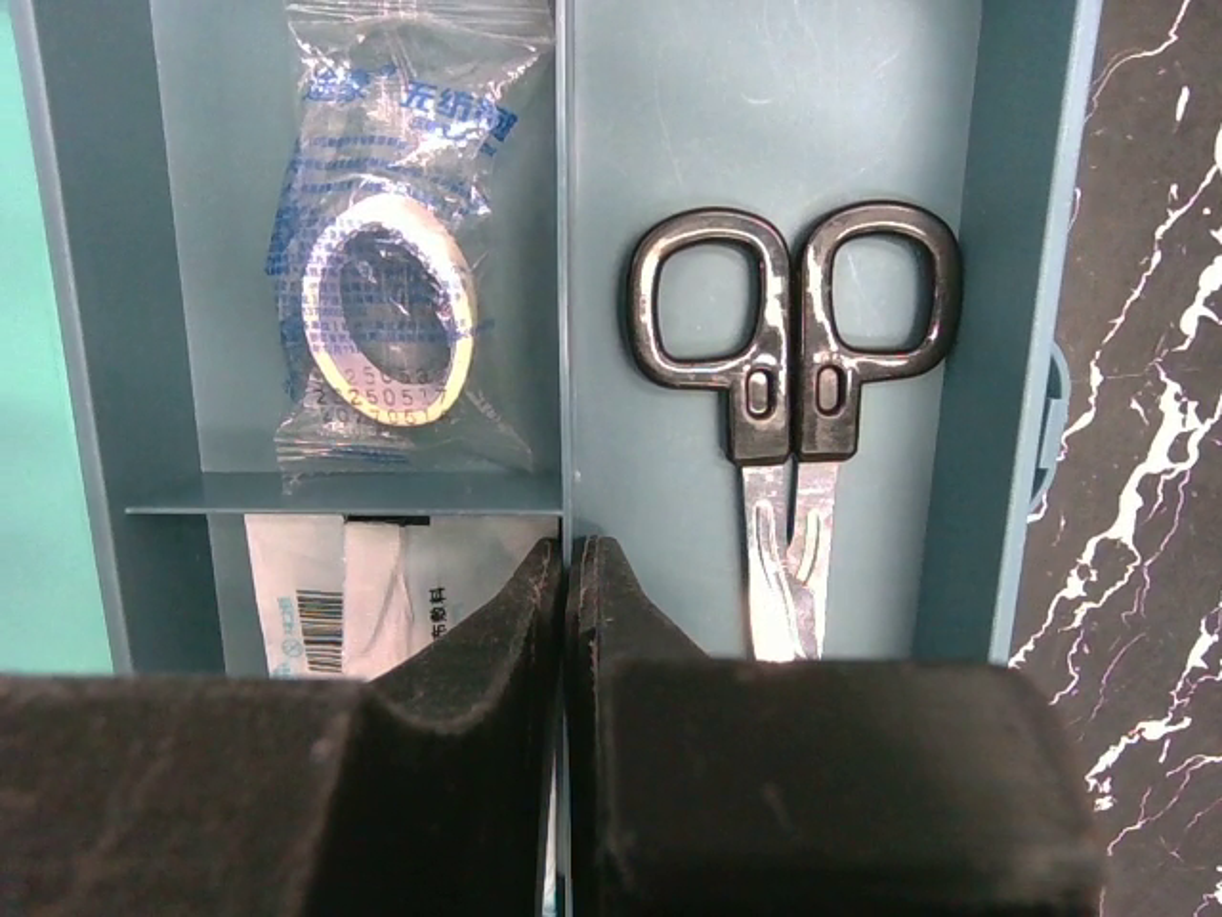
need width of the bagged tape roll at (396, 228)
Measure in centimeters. ~2.8 cm.
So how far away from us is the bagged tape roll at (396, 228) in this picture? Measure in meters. ~0.119 m.
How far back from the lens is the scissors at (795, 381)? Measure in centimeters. ~13.9 cm.
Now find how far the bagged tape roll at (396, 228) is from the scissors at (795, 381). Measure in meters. ~0.075 m.
